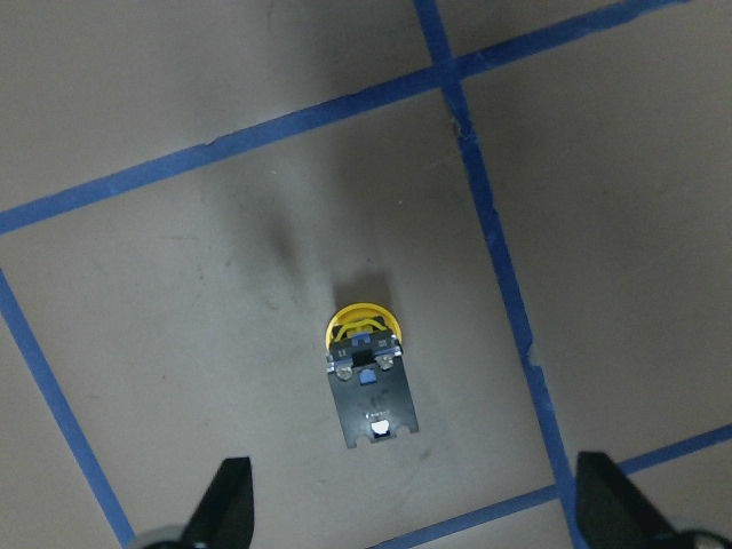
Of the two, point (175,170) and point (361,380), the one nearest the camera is point (361,380).
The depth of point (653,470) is 0.31 meters.
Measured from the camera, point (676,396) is 0.30 meters away.
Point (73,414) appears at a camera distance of 0.27 meters.
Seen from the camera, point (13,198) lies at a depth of 0.25 meters.
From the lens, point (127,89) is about 0.24 meters away.
